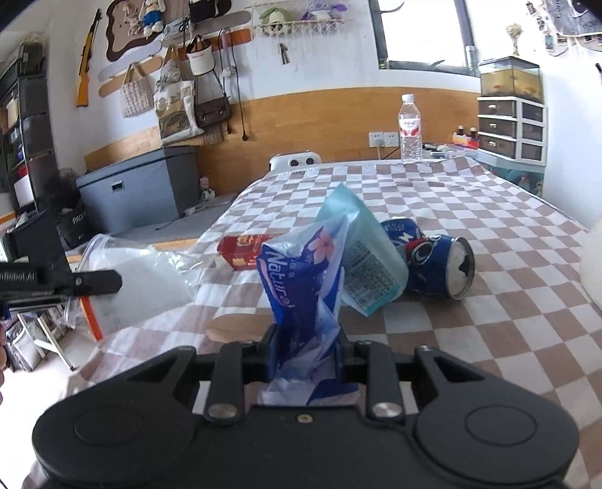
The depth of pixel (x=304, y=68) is 1273 millimetres.
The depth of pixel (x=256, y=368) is 92 millimetres.
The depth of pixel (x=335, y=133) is 1434 millimetres.
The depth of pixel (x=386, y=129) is 1400 millimetres.
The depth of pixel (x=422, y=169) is 670 millimetres.
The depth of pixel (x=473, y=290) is 235 millimetres.
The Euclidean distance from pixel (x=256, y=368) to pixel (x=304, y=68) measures 1608 millimetres.
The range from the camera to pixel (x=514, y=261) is 268 millimetres.
